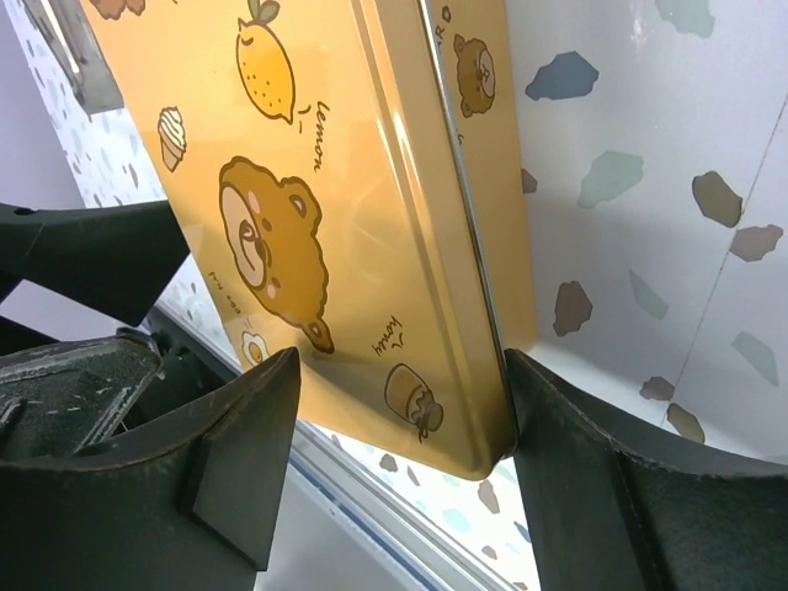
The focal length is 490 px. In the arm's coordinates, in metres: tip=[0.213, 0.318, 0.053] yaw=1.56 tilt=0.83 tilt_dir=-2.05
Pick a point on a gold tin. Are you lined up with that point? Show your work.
Gold tin: at (329, 140)
Where the gripper would land if lowered vertically: (399, 361)
Offset right in the picture ≈ 0.001 m
Offset up in the picture ≈ 0.069 m
Picture right, in the arm's axes = (cos(yaw), sin(yaw)) = (cos(1.56), sin(1.56)) = (0.011, 1.000)
Picture up, in the arm's axes = (-sin(yaw), cos(yaw)) = (-1.000, 0.011)
Move = offset right × picture right + offset up × picture up = 0.001 × (0.011, 1.000) + 0.069 × (-1.000, 0.011) = (-0.069, 0.002) m
Target = tip + move = (0.213, 0.318) + (-0.069, 0.002) = (0.144, 0.320) m
Distance to move = √((-0.069)² + 0.002²) = 0.069 m
Lined up (within 0.02 m)? 0.069 ≥ 0.02, so no
